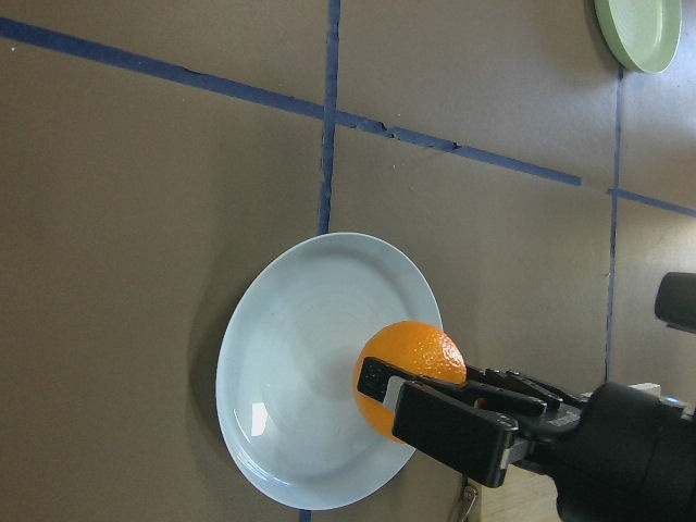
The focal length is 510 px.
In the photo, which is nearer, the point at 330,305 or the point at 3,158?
the point at 3,158

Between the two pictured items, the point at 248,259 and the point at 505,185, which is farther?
the point at 505,185

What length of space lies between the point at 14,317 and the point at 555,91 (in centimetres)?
50.8

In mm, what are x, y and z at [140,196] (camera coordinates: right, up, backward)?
(-119, 39, -290)

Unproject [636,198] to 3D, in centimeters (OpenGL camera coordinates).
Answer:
(35.7, 8.1, -62.5)

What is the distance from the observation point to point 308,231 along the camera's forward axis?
355 mm

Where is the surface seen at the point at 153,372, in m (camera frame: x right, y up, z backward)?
(-0.114, -0.063, -0.296)

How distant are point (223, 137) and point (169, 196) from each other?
0.052m

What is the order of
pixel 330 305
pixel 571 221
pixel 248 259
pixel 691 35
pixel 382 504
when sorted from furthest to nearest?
pixel 691 35
pixel 571 221
pixel 382 504
pixel 330 305
pixel 248 259

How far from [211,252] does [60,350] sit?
98mm

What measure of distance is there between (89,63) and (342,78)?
16.8cm

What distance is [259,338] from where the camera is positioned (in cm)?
33.1

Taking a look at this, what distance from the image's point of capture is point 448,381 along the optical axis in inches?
12.65

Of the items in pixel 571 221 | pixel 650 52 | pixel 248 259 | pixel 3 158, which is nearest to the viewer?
pixel 3 158

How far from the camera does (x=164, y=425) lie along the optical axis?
0.300 meters

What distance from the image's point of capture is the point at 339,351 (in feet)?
1.210

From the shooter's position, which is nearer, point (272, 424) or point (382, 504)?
point (272, 424)

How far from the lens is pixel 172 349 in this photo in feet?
0.990

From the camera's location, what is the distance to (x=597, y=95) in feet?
1.862

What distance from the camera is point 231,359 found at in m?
0.316

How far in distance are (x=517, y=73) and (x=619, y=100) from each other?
0.193m

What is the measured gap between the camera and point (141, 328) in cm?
29.2

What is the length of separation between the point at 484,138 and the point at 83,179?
1.091 ft
